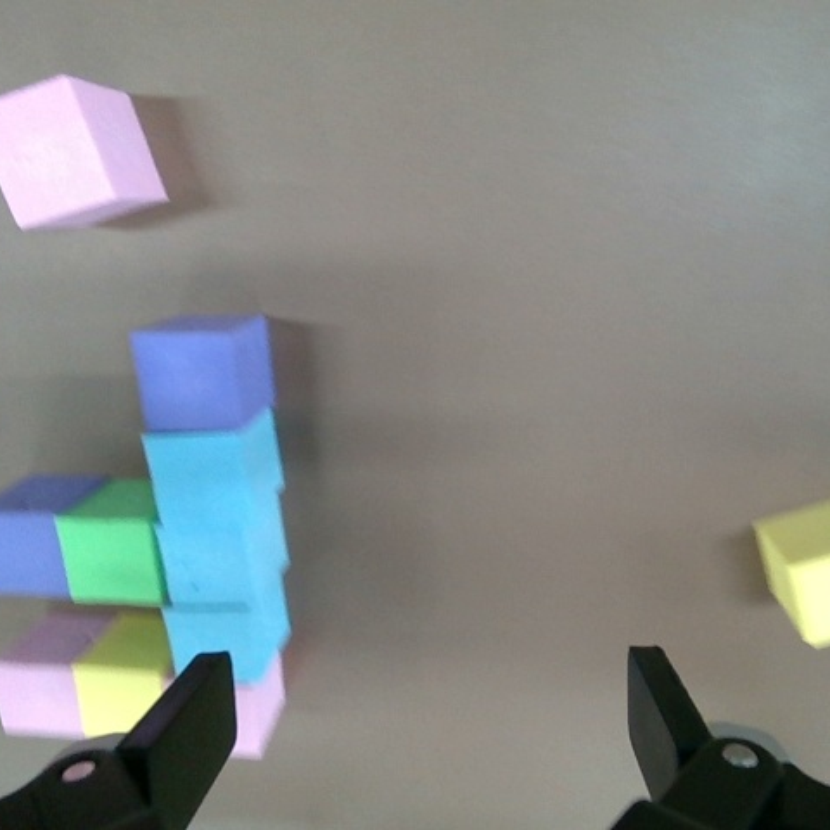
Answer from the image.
TCP advance needed to reach the light blue block at pixel <213, 476>	9.4 inches.
Up/down (gripper camera) from the tool axis to the purple cube at pixel <63, 139>	Up.
lateral correction for the purple cube at pixel <63, 139>	8.0 inches to the left.
axial distance tip to the purple cube at pixel <63, 139>	8.2 inches.
the light blue block at pixel <213, 476> side relative to gripper (left/right)	Left.
